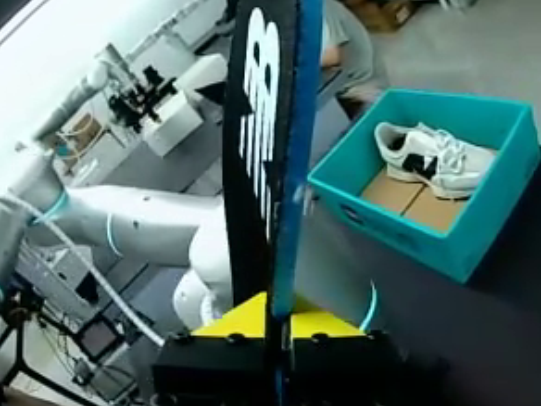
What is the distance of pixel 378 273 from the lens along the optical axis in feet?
2.349

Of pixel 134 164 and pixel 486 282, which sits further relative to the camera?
pixel 134 164

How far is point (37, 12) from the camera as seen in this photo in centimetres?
357.7

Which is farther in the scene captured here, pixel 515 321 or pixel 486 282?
pixel 486 282

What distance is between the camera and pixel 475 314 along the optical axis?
1.762 feet

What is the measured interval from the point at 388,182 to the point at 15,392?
1.464 m

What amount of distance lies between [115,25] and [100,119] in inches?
44.97

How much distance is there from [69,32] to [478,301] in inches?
186.20

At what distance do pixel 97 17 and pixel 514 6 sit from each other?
4.333m

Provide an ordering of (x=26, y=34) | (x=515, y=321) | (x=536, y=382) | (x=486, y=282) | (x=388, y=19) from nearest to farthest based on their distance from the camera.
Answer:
(x=536, y=382)
(x=515, y=321)
(x=486, y=282)
(x=388, y=19)
(x=26, y=34)

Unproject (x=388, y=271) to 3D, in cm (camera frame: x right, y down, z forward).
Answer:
(22.0, 13.3, 70.6)

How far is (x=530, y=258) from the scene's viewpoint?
1.728 feet

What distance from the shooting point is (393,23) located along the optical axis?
125.76 inches

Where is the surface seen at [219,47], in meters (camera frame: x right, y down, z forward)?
(-0.602, -1.789, 4.225)

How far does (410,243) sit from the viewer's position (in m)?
0.635

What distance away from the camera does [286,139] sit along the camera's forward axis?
88 millimetres

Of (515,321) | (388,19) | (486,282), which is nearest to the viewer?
(515,321)

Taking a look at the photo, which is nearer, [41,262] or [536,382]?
[536,382]

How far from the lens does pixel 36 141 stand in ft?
4.164

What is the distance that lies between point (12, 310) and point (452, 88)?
119.90 inches

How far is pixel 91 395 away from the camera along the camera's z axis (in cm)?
190.0

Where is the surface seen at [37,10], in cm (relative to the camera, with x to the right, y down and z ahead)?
(-278.4, -216.1, 357.2)

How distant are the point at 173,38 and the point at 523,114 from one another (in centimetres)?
393.3
